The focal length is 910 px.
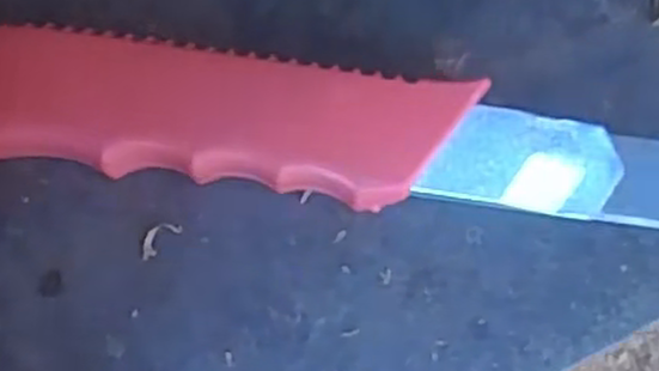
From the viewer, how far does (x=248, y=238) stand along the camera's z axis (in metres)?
0.188

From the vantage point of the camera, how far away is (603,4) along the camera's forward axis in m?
0.204

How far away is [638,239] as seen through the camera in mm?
191

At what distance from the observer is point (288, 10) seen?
0.657 ft

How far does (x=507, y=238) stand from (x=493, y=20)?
48 mm

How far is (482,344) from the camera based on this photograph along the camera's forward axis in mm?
186

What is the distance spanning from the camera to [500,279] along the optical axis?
188 mm

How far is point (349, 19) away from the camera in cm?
20.1

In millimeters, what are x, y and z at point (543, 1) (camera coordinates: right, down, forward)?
(47, -41, 203)

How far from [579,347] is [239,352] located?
0.221 ft

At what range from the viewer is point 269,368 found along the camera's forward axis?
182 mm

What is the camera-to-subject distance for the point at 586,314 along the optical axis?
188 millimetres

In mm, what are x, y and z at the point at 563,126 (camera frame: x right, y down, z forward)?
(46, -12, 184)

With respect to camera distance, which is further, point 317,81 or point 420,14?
point 420,14

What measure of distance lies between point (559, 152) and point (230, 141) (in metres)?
0.065

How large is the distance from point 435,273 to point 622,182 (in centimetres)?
4.1

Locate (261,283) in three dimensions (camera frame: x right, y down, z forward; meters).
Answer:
(-0.014, 0.020, 0.186)

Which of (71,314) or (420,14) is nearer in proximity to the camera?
(71,314)

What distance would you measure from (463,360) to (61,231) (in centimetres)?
8.5
